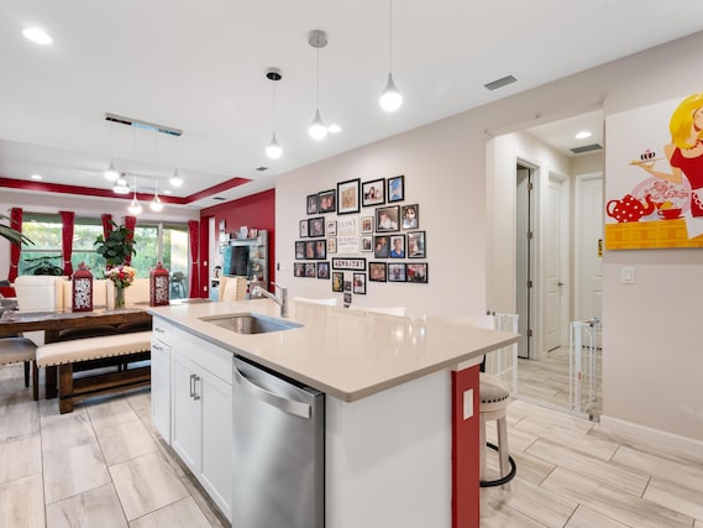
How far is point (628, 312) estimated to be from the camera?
2574 millimetres

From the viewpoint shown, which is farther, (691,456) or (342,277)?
(342,277)

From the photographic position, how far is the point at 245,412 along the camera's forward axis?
4.47 ft

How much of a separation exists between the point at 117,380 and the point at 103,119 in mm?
2556

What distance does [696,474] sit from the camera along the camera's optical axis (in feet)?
6.88

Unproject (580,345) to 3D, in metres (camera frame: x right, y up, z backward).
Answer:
(1.84, -0.66, -2.91)

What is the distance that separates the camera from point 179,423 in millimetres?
1988

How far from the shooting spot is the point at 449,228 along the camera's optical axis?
11.6 ft

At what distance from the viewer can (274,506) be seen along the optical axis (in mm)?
1220

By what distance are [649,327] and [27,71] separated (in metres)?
4.83

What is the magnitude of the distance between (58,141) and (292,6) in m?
3.74

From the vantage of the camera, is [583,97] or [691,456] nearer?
[691,456]

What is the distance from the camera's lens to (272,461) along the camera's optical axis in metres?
1.23

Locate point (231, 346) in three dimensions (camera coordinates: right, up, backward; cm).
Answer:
(-50, -34, -143)

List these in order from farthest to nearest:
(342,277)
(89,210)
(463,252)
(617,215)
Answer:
(89,210) → (342,277) → (463,252) → (617,215)

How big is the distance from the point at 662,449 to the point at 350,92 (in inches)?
134

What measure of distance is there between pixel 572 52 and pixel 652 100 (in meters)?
0.62

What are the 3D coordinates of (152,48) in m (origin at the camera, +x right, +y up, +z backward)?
(-1.34, 1.44, -2.30)

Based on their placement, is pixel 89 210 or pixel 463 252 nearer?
pixel 463 252

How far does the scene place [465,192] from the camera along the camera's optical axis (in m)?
3.40

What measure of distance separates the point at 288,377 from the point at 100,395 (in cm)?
273

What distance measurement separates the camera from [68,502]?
1747 mm

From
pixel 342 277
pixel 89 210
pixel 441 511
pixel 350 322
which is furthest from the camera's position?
pixel 89 210
